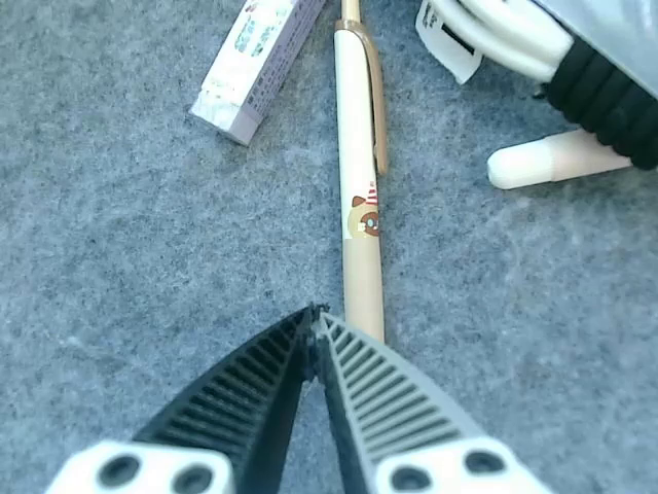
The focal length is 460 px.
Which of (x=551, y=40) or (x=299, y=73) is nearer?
(x=551, y=40)

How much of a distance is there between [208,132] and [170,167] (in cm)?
1.7

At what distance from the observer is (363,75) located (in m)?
0.14

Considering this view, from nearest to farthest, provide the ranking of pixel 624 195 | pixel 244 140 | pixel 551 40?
pixel 551 40 < pixel 624 195 < pixel 244 140

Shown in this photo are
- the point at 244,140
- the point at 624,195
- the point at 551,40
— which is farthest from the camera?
the point at 244,140

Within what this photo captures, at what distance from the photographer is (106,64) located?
6.57 inches

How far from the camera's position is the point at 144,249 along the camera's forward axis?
0.15 m

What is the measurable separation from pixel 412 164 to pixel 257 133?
0.168 feet

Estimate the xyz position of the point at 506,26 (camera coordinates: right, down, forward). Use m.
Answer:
(0.041, -0.050, 0.106)

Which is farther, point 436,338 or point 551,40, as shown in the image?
point 436,338

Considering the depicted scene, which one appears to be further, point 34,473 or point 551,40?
point 34,473

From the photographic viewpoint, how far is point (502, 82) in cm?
13.7

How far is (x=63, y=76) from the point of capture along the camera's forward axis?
170 millimetres

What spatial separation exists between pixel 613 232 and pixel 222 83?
0.12 metres

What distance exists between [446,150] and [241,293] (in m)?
0.08

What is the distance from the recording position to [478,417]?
0.412 feet

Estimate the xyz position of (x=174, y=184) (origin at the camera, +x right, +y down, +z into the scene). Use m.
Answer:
(-0.051, -0.020, 0.155)

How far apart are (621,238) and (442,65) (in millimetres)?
70

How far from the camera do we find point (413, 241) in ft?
0.45

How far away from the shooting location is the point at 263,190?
0.15m

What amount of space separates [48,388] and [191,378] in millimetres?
52

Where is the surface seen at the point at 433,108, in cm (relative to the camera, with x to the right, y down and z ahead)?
(3.2, -4.1, 14.1)

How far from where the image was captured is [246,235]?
14.8cm
